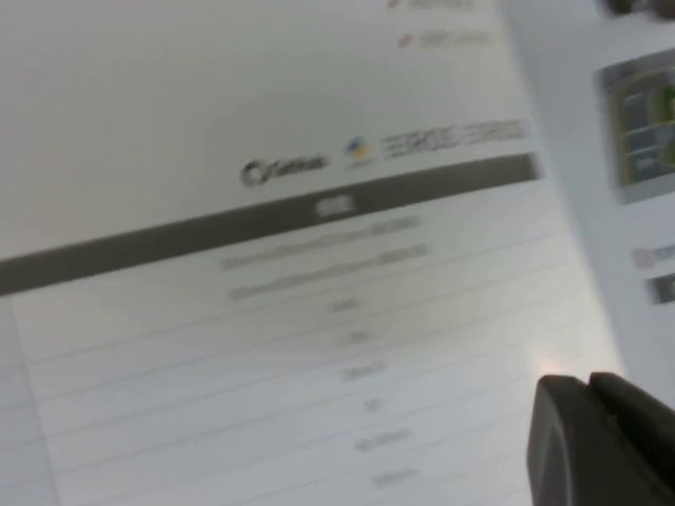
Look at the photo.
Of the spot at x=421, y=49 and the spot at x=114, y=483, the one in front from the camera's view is the spot at x=114, y=483.
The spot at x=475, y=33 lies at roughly 9 in from the camera.
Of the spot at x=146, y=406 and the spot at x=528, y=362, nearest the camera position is the spot at x=146, y=406.
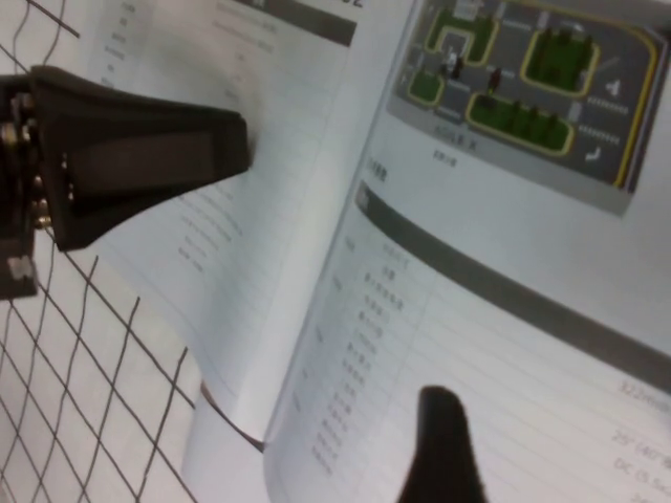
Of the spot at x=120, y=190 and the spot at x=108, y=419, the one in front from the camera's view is the spot at x=120, y=190.
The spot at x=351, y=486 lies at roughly 8 in from the camera.
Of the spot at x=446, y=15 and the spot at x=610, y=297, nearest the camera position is the spot at x=610, y=297.
